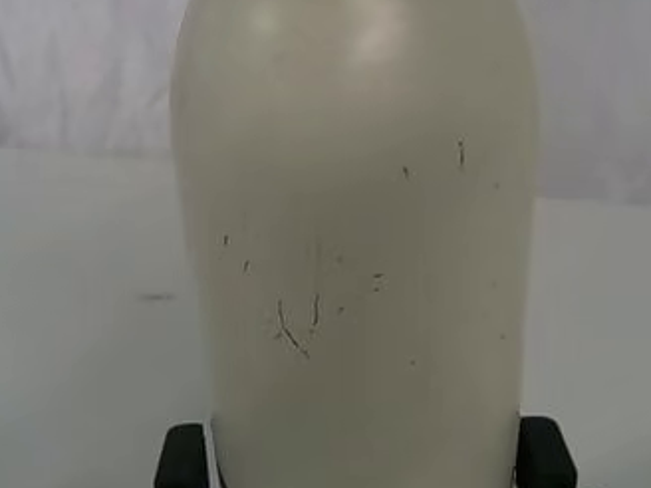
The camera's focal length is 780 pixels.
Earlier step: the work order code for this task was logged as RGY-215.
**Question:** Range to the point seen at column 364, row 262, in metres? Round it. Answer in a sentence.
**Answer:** The z-distance from the camera to the point seen at column 364, row 262 is 0.12 m.

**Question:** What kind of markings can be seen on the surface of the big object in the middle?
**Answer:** Thin dark scratch-like lines and specks

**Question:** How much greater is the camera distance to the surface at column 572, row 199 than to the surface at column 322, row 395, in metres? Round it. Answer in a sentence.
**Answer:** The camera's distance to the surface at column 572, row 199 is greater than its distance to the surface at column 322, row 395 by 0.39 m.

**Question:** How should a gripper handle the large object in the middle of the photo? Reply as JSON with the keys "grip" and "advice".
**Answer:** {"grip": "opposite sides", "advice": "Close gently and evenly, as the curved surface could slip."}

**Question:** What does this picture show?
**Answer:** A large, smooth, beige-grey rounded object with dark scratch-like marks fills the middle of the view, with black gripper tips at the bottom and a pale surface behind.

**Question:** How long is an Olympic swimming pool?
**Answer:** 50 metres

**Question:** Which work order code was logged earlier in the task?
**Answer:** The work order code logged earlier was RGY-215.

